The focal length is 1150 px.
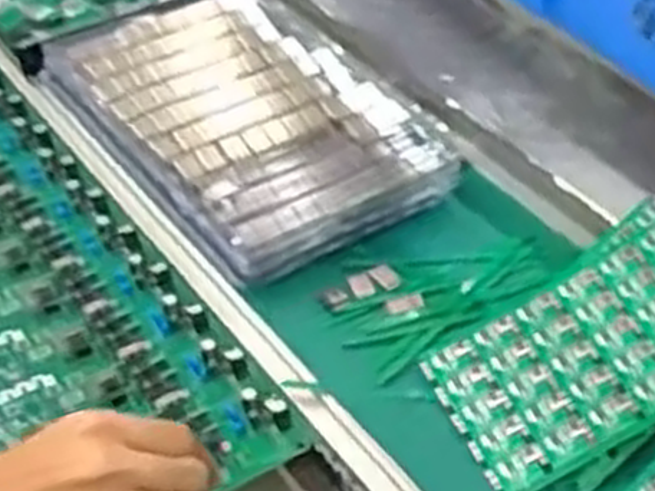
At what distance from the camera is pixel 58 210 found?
0.797m

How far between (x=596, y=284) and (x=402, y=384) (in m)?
0.121

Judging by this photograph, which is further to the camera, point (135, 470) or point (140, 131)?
point (140, 131)

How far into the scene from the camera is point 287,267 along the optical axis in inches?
27.59

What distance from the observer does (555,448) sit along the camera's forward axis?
57.6 cm

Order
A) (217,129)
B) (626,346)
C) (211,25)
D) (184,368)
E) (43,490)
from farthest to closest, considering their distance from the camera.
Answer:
(211,25)
(217,129)
(184,368)
(626,346)
(43,490)

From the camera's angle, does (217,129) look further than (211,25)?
No

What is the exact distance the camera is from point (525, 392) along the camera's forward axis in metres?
0.601

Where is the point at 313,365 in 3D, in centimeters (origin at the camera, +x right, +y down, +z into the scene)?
(-0.7, 6.8, 65.0)

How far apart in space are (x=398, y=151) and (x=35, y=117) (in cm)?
29.3

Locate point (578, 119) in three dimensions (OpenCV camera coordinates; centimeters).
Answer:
(21.8, -10.9, 99.1)

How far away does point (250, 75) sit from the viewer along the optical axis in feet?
2.696

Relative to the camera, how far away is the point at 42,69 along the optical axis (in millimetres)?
898

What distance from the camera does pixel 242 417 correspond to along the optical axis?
63.6cm

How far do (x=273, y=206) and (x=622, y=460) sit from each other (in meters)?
0.266

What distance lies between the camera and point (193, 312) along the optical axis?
2.300ft

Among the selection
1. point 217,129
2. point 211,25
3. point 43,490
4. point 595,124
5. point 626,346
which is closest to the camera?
point 43,490

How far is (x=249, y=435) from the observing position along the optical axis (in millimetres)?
632

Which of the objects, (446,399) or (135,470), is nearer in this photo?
(135,470)

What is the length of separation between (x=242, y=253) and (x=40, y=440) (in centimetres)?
20.4

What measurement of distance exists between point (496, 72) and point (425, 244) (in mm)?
341

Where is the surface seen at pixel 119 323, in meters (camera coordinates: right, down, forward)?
(-0.121, 0.047, 0.694)

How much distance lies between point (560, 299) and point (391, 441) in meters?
0.124
